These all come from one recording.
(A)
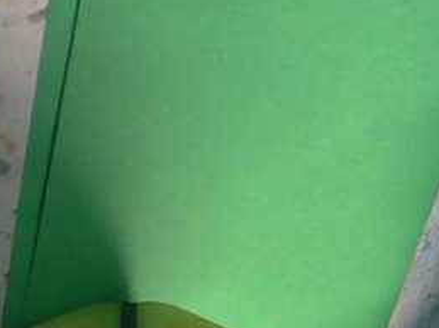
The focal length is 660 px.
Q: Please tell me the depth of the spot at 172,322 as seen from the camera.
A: about 0.084 metres
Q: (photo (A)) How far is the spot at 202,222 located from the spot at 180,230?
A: about 0.004 metres
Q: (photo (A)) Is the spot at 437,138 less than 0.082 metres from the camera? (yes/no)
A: no
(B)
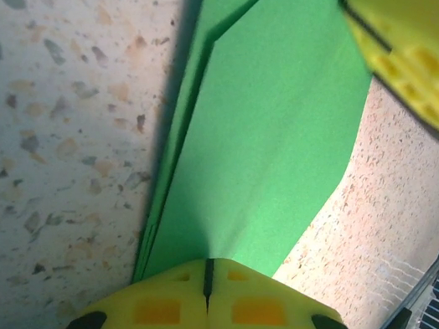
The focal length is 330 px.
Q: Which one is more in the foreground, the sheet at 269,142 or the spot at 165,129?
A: the spot at 165,129
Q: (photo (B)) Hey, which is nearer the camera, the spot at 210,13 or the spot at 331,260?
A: the spot at 210,13
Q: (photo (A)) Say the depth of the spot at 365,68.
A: about 0.116 metres
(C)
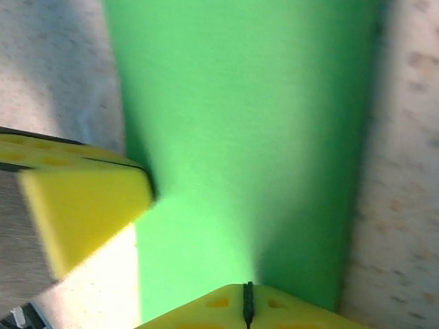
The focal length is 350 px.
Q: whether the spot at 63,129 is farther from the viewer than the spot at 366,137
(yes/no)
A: yes
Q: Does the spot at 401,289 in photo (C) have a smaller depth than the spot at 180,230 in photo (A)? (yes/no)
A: yes
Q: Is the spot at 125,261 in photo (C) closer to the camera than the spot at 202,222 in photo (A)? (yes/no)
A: no
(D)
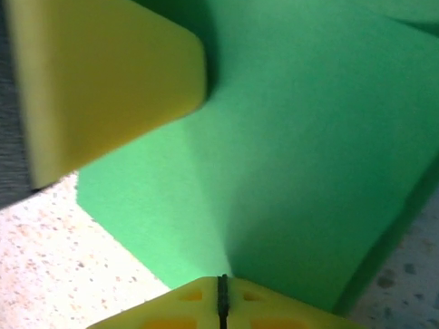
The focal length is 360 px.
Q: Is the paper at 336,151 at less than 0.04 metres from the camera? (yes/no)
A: no
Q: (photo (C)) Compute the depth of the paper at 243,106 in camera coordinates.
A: about 0.080 metres
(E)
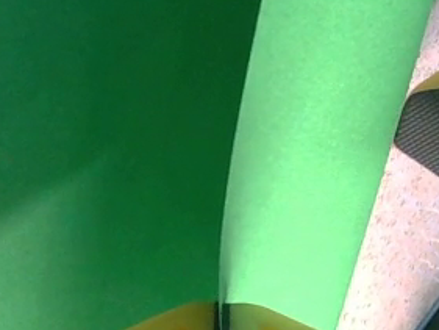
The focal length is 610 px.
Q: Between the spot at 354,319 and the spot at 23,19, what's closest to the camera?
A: the spot at 23,19
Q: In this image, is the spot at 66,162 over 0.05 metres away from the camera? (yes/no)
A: yes
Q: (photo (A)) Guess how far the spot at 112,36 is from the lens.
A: about 0.075 metres
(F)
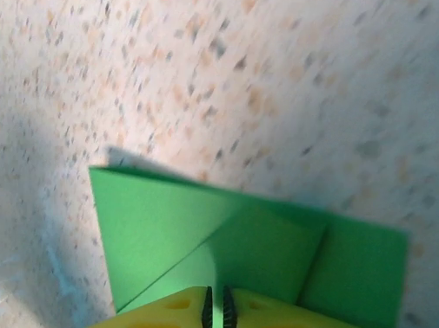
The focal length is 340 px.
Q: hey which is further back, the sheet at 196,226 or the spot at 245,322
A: the sheet at 196,226
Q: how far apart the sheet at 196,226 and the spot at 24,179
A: about 0.128 metres
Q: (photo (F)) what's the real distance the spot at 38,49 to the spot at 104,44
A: about 0.047 metres
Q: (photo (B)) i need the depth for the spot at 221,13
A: about 0.066 metres
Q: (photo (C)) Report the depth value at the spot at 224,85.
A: about 0.084 metres
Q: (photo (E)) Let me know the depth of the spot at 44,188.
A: about 0.101 metres
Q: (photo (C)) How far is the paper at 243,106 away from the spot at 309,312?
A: about 0.047 metres
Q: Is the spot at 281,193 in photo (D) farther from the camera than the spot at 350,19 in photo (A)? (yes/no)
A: no
